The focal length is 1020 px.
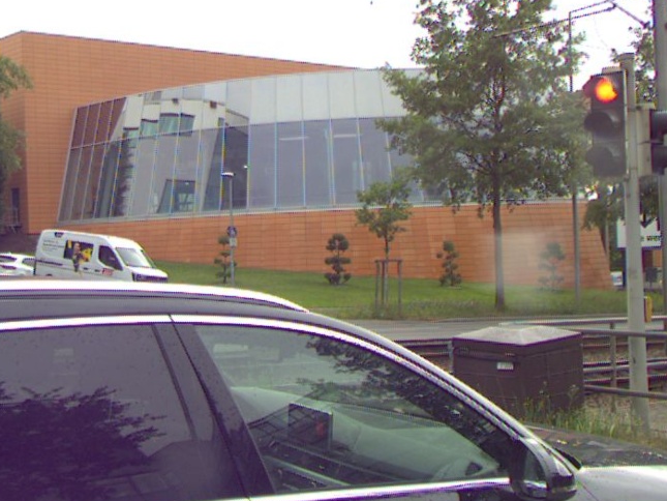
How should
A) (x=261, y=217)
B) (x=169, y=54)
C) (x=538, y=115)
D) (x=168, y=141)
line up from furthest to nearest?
(x=169, y=54), (x=168, y=141), (x=261, y=217), (x=538, y=115)

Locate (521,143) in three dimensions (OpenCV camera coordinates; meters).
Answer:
(6.68, -3.81, 40.20)

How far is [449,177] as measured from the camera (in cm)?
3817

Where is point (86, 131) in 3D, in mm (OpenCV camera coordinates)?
(-15973, -7378, 64282)

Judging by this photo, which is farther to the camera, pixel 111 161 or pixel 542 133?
pixel 111 161

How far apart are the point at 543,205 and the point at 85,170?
26.2 meters

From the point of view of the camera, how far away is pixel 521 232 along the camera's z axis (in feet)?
188

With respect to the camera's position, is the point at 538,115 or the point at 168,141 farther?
the point at 168,141

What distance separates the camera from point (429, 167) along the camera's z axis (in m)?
37.6

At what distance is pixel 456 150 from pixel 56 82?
32.4 metres

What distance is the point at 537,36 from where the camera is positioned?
40080mm

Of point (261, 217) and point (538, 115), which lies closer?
point (538, 115)

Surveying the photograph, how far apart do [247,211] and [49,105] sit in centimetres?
1654

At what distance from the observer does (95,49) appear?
212ft

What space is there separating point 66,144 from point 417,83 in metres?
28.8

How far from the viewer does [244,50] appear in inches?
2946

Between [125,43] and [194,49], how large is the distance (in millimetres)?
6112

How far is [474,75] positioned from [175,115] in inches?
955

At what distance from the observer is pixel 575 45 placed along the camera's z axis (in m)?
38.4

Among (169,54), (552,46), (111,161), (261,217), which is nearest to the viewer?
(552,46)

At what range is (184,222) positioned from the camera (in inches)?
2175

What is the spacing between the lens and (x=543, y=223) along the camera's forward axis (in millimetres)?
58387

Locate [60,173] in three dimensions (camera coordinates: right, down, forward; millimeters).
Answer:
(-17140, -4699, 62261)
